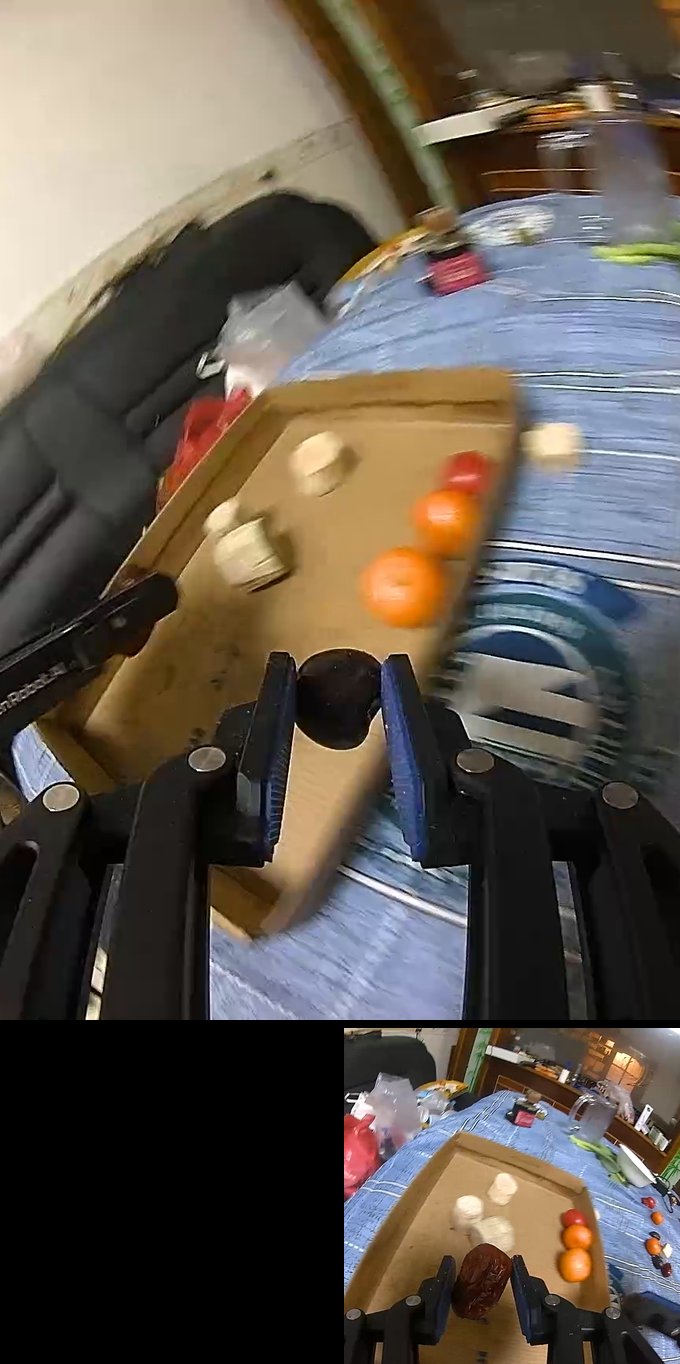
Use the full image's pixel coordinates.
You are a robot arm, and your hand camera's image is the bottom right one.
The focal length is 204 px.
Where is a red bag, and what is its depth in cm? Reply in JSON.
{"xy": [344, 1157], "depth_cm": 45.6}
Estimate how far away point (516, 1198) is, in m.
0.26
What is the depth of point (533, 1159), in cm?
27.4
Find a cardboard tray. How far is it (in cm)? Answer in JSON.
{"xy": [423, 1217], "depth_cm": 20.0}
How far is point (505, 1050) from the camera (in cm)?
89.3
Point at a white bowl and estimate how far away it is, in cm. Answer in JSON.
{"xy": [634, 1167], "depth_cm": 40.1}
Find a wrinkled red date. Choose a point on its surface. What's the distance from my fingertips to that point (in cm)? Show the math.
Where the fingertips would meet: at (482, 1261), depth ≈ 13.1 cm
Wrinkled red date: at (482, 1281), depth ≈ 10.1 cm
Forward = object depth - fingertip depth = 10.1 - 13.1 = -3.0 cm
Right of the fingertips ≈ 0.0 cm
Down from the fingertips ≈ 0.3 cm
Distance = sqrt(forward^2 + right^2 + down^2) = sqrt((-3.0)^2 + 0.0^2 + 0.3^2) = 3.0 cm
